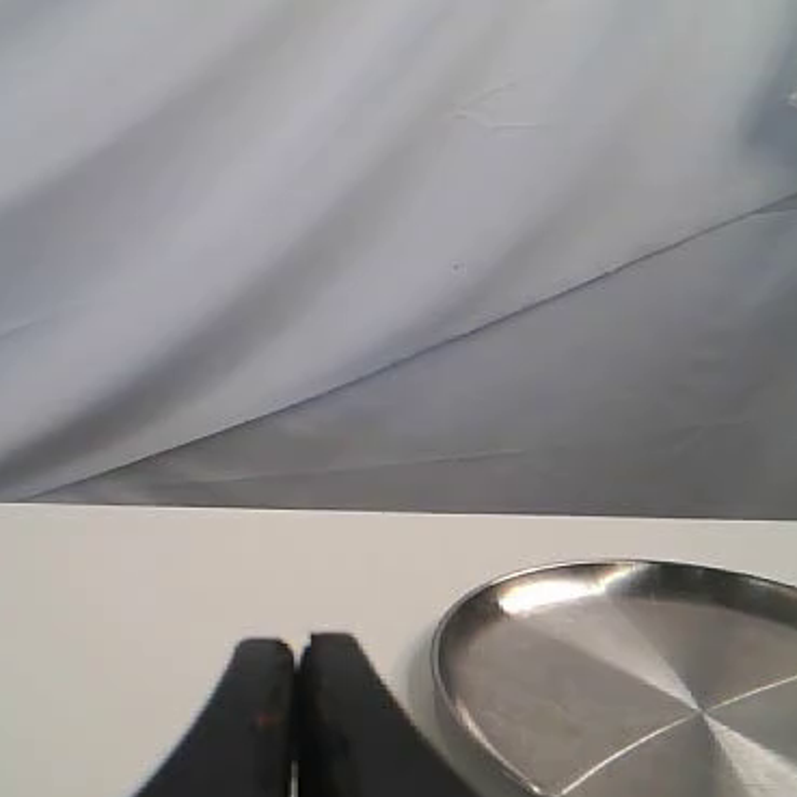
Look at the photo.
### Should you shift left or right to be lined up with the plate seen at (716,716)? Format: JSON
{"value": "right"}

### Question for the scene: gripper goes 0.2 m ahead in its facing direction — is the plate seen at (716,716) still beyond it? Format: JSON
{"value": true}

